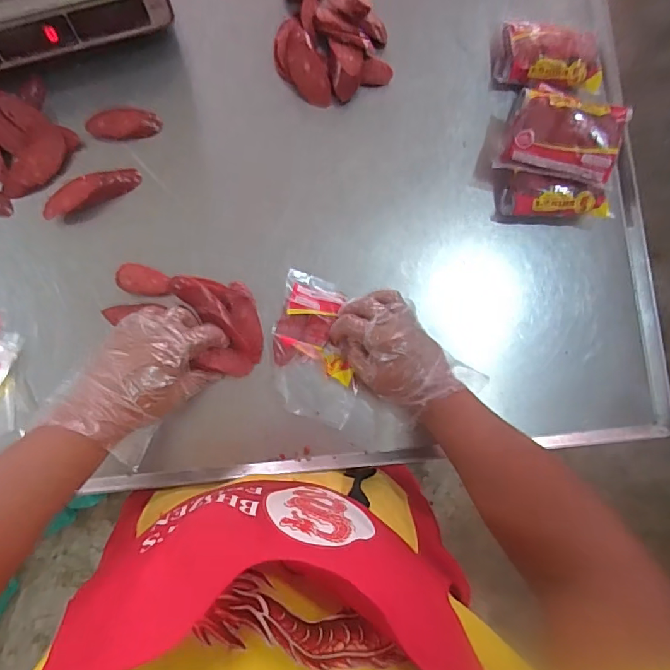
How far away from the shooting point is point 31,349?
0.62 meters

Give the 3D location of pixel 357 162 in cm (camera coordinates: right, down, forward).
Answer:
(3.1, -23.6, 66.3)

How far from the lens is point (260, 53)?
684 millimetres

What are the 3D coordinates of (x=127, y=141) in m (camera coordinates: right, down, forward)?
(-0.284, -0.265, 0.663)

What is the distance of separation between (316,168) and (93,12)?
0.34 metres

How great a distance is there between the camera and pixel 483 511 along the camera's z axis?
478 mm

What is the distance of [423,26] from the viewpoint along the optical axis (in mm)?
678

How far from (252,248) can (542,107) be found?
0.41 m

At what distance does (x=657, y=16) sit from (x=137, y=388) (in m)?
2.08

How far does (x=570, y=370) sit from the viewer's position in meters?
0.66

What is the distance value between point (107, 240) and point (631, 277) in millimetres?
715

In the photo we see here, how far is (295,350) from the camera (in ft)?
1.98

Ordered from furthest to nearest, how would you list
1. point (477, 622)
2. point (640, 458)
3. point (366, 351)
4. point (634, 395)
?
point (640, 458) > point (634, 395) > point (366, 351) > point (477, 622)

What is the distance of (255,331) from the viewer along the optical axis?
24.62 inches

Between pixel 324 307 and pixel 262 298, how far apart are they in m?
0.08

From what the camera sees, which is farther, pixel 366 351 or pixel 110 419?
pixel 366 351

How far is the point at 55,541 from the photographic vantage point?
1.28 m

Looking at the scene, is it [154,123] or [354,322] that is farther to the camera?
[154,123]

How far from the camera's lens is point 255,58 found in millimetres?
685

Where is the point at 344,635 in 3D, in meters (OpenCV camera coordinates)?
(0.005, 0.169, 0.272)

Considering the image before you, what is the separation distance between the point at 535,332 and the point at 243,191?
445mm

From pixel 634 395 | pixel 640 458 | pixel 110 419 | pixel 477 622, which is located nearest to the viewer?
pixel 477 622

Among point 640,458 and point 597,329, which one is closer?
point 597,329
